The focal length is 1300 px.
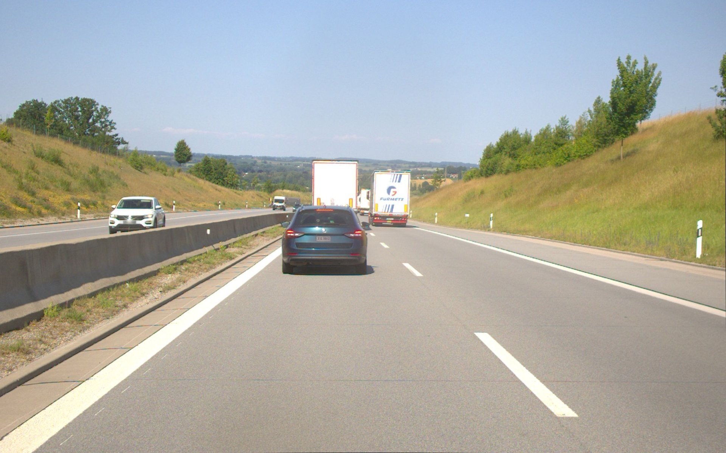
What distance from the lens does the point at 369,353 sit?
13.1 metres

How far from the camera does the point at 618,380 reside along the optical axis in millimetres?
11225

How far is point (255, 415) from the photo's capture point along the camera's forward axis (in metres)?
9.28

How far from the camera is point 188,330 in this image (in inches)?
598

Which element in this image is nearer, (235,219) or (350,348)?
(350,348)

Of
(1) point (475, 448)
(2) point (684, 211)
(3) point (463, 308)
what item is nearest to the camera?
(1) point (475, 448)

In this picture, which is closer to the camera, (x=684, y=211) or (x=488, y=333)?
(x=488, y=333)

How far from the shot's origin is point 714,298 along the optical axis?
69.8ft

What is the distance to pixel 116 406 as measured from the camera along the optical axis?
956cm

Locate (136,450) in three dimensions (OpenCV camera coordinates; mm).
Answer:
(-1369, 1389, 7923)

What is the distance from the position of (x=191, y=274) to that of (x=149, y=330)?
9.99 metres

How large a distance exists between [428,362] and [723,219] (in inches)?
1297

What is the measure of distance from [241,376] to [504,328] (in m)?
5.35

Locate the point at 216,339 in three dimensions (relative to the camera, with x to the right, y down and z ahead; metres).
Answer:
(-1.58, 1.29, 14.21)

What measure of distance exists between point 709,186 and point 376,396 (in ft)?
145

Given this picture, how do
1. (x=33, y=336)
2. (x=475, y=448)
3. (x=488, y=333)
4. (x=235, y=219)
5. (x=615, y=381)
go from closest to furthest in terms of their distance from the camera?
1. (x=475, y=448)
2. (x=615, y=381)
3. (x=33, y=336)
4. (x=488, y=333)
5. (x=235, y=219)

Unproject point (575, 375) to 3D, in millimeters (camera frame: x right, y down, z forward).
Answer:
(1895, 1344, 11425)

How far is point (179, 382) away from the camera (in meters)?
10.8

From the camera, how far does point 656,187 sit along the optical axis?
59106mm

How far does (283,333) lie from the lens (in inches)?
585

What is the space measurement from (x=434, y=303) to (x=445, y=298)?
131 centimetres

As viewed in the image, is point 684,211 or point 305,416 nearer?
point 305,416

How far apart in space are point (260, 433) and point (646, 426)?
2.68 meters
